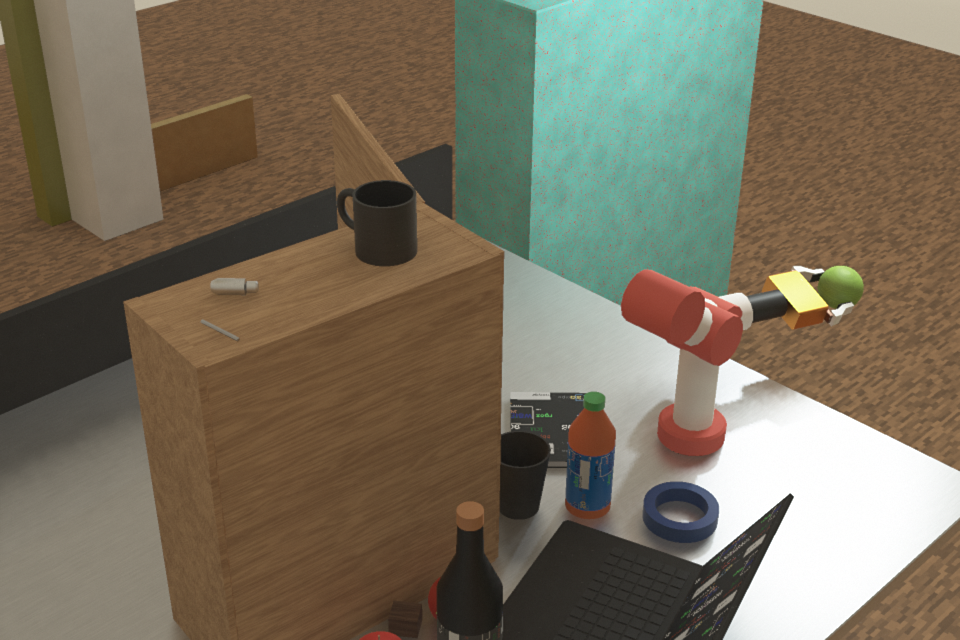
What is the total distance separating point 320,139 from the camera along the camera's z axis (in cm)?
502.7

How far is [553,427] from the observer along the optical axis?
204.6cm

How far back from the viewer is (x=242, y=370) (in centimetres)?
137.6

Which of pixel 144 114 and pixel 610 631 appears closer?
pixel 610 631

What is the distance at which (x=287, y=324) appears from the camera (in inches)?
55.70

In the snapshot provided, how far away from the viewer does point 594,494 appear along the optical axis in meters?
1.856

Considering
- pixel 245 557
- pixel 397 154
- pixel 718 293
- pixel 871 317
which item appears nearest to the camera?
pixel 245 557

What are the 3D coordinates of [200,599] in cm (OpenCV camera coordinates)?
(-33.8, 33.8, 158.3)

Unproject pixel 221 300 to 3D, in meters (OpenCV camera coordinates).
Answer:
(-0.287, -0.022, 1.457)

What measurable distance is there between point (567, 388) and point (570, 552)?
415 mm

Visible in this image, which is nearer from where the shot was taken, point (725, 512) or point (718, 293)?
point (725, 512)

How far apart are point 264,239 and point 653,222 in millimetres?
1099

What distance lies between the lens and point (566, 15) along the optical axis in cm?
258.7

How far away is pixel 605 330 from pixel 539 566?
64.0 centimetres

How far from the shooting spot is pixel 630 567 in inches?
69.92

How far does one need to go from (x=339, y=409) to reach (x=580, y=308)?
961mm

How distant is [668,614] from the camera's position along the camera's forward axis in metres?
1.700
